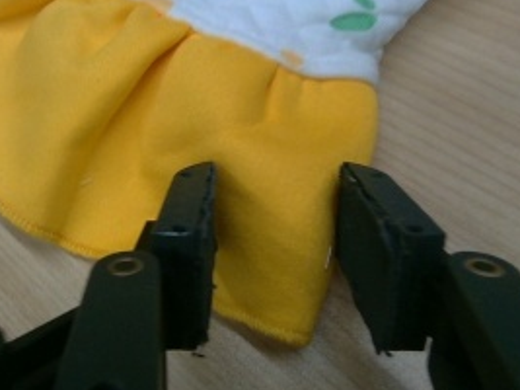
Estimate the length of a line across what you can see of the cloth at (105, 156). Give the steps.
True size ≈ 6.9 cm
Edge pixels: (66, 246), (166, 16)
Size in pixels = √((166 - 66)² + (246 - 16)²) = 251 px
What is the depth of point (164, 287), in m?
0.071
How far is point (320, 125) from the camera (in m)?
0.107
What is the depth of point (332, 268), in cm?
9.5
